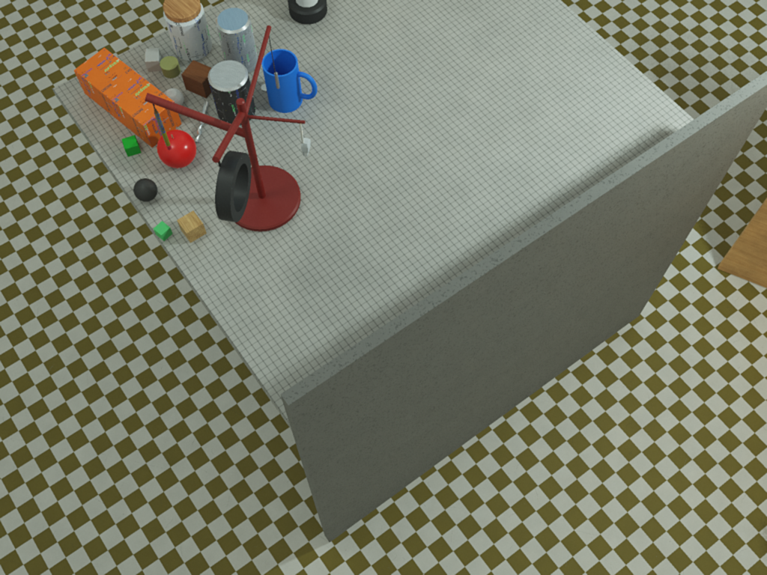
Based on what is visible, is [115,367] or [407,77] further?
[115,367]

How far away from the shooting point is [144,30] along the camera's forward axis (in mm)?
2753

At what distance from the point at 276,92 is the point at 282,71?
6.4 cm

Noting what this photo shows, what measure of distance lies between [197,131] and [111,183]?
0.927m

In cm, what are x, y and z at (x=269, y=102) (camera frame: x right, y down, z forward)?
(-22.4, -36.2, 169.5)

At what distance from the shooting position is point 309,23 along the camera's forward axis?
5.864 feet

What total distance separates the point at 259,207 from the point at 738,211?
1.501 meters

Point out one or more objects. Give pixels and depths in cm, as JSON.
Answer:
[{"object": "jar", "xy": [187, 28], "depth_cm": 166.6}, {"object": "cube", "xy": [162, 230], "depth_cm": 154.2}]

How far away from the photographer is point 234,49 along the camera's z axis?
1665mm

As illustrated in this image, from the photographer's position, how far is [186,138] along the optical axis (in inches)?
62.56

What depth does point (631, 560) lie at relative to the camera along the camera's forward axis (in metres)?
2.004

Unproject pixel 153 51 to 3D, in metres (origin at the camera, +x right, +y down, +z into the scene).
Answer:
(-0.458, -0.471, 1.722)

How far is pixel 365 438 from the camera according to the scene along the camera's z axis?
1.536 metres

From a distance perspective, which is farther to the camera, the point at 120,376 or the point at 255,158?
the point at 120,376

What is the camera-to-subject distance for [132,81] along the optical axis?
5.372 ft

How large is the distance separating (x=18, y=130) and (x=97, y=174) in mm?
305

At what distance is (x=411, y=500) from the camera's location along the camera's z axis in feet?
6.786

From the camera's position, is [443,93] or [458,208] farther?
[443,93]
